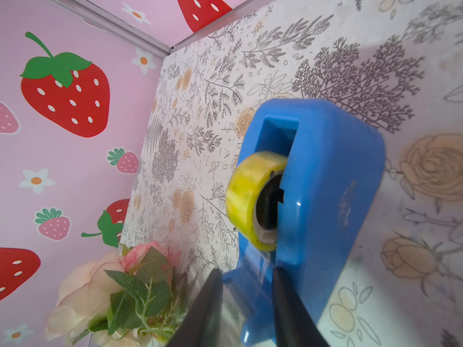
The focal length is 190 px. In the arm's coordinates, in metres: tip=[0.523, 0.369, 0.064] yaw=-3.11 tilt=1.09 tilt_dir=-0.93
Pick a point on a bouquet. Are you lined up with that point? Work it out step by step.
Bouquet: at (122, 297)
Spot straight below the gripper: (267, 278)
Error right in the image ≈ -0.182 m
Error up in the image ≈ -0.033 m
Image right, in the arm's axes = (cos(yaw), sin(yaw)) = (cos(-3.11), sin(-3.11)) = (-1.000, -0.032)
Image up, in the arm's axes = (-sin(yaw), cos(yaw)) = (0.032, -1.000)
Move = error right · image right + error up · image up = -0.182 · (-1.000, -0.032) + (-0.033) · (0.032, -1.000) = (0.181, 0.039) m
New position = tip + move = (0.523, 0.369) + (0.181, 0.039) = (0.704, 0.408) m
Distance to move = √(0.181² + 0.039²) = 0.185 m
Lined up (within 0.02 m)? 0.185 ≥ 0.02, so no
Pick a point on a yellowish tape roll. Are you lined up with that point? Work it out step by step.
Yellowish tape roll: at (263, 165)
Spot straight below the gripper: (267, 278)
Error right in the image ≈ 0.023 m, ignoring height (the point only appears left of the landing spot because of the viewpoint)
Error up in the image ≈ 0.045 m
Image right, in the arm's axes = (cos(yaw), sin(yaw)) = (cos(-3.11), sin(-3.11)) = (-1.000, -0.032)
Image up, in the arm's axes = (-sin(yaw), cos(yaw)) = (0.032, -1.000)
Move = error right · image right + error up · image up = 0.023 · (-1.000, -0.032) + 0.045 · (0.032, -1.000) = (-0.022, -0.046) m
New position = tip + move = (0.523, 0.369) + (-0.022, -0.046) = (0.501, 0.323) m
Distance to move = √((-0.022)² + (-0.046)²) = 0.051 m
Lined up (within 0.02 m)? 0.051 ≥ 0.02, so no
